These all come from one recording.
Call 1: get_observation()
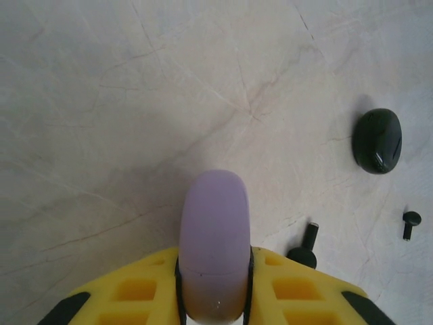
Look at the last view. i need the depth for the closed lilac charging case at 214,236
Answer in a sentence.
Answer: Looking through the camera, the closed lilac charging case at 214,236 is about 6.8 centimeters away.
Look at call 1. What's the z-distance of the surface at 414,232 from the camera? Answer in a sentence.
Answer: From where the picture was taken, the surface at 414,232 is about 31.1 centimeters away.
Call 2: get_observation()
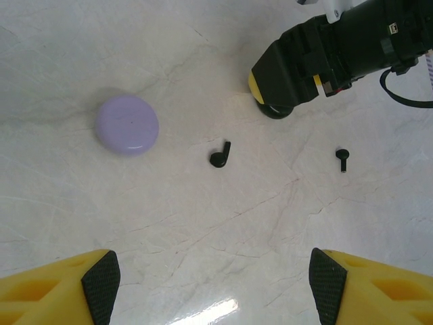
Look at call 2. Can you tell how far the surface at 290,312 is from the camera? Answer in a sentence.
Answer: The surface at 290,312 lies at roughly 28.7 centimeters from the camera.
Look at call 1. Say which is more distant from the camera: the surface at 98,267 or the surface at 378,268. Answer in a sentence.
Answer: Of the surface at 98,267 and the surface at 378,268, the one sitting further away is the surface at 378,268.
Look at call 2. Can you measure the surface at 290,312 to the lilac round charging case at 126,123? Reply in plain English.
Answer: Straight-line distance, the surface at 290,312 to the lilac round charging case at 126,123: 25.8 centimeters.
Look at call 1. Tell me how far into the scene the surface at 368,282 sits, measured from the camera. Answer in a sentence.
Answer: Looking through the camera, the surface at 368,282 is about 23.4 centimeters away.
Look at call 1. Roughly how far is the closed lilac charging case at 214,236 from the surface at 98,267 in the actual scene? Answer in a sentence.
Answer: Measured point to point, the closed lilac charging case at 214,236 and the surface at 98,267 are 4.7 centimeters apart.
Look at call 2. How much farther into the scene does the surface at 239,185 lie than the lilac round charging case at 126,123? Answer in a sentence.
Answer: The difference in camera distance, the surface at 239,185 minus the lilac round charging case at 126,123, is 7.1 centimeters.
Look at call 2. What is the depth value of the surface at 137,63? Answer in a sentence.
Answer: The range from the camera to the surface at 137,63 is 23.9 centimeters.
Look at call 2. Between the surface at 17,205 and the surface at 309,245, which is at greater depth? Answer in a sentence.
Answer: Depth comparison of the surface at 17,205 and the surface at 309,245: the farther is the surface at 309,245.
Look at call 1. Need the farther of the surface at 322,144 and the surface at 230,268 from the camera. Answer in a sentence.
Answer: Between the surface at 322,144 and the surface at 230,268, the more distant from the lens is the surface at 322,144.
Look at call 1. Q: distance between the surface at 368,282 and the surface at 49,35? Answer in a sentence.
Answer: The distance separating the surface at 368,282 and the surface at 49,35 is roughly 28.3 centimeters.
